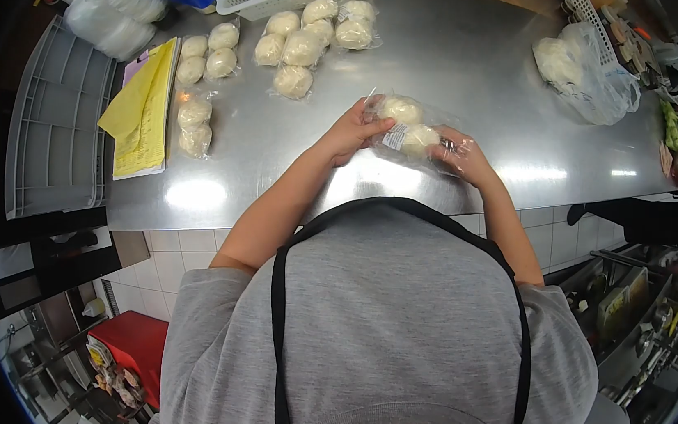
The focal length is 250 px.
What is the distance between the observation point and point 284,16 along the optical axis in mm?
360

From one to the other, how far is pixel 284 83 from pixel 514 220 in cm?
42.6

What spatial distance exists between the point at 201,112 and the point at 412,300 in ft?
1.452

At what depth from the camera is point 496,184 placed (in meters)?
0.319

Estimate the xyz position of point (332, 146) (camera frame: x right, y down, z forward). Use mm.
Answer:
(-10, -92, 345)

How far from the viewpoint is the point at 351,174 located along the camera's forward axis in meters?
0.903

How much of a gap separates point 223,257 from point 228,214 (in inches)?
6.72

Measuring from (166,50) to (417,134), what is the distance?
23.82 inches

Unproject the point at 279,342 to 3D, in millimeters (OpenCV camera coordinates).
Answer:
(-40, 85, 146)

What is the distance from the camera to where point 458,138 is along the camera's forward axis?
0.325 m

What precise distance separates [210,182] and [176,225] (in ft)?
0.444

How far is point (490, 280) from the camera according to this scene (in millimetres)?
164

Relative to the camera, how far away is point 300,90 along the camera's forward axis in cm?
39.2

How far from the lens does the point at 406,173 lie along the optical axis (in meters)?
0.941

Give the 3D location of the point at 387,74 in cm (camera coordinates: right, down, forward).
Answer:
(23.3, -68.9, 111.1)

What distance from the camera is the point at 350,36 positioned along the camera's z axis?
353 millimetres

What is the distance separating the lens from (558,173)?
0.384 metres
